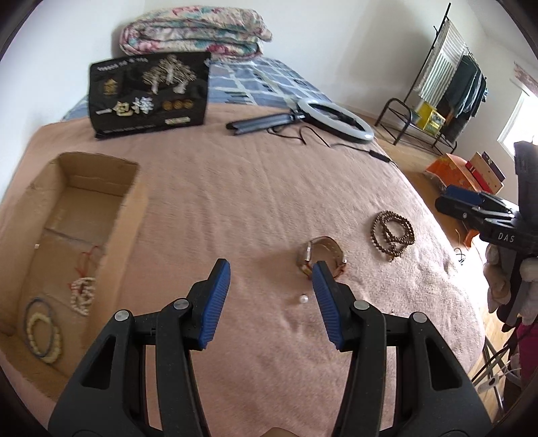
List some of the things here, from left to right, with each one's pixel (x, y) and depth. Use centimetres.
- black printed bag: [133, 94], 25.9 cm
- brown wristwatch: [304, 262], 22.1 cm
- white ring light: [304, 105], 51.3 cm
- black metal clothes rack: [400, 108], 163.6 cm
- yellow box: [430, 121], 147.0 cm

